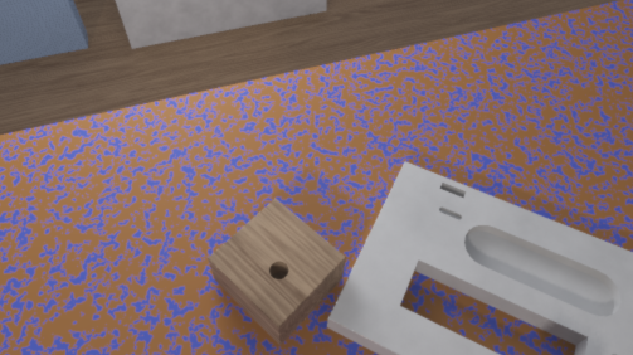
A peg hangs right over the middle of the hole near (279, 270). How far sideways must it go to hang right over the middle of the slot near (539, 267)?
7.8 inches
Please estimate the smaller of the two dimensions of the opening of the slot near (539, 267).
1.5 inches
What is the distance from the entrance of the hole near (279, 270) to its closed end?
0.7 inches
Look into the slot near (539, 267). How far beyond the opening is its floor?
0.4 inches
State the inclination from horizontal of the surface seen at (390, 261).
0 degrees
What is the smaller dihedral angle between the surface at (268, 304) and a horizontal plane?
1 degree
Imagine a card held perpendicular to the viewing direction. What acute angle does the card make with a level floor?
34 degrees
